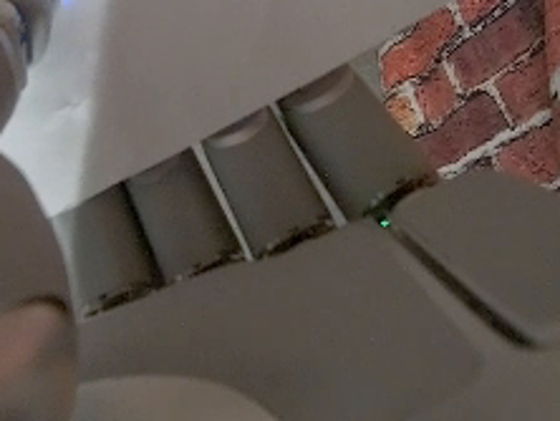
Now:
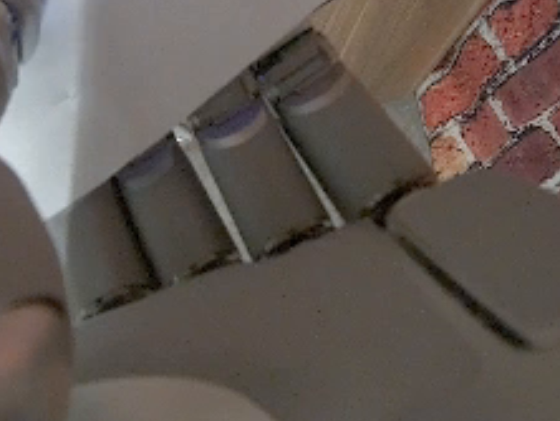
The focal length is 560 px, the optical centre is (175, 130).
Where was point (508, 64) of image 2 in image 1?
[463, 29]
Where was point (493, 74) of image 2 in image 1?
[449, 38]
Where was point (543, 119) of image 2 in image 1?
[489, 84]
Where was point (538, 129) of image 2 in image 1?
[484, 94]
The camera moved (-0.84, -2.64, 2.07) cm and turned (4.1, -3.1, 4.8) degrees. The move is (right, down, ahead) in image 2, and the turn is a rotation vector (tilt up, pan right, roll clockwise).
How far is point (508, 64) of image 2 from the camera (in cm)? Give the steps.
Same point in image 1: (463, 29)
Lens distortion: small, but non-square pixels can throw off triangulation
Estimated depth ≈ 71.5 cm
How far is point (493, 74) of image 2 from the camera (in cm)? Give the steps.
Same point in image 1: (449, 38)
Lens distortion: small, but non-square pixels can throw off triangulation
Estimated depth ≈ 74.4 cm
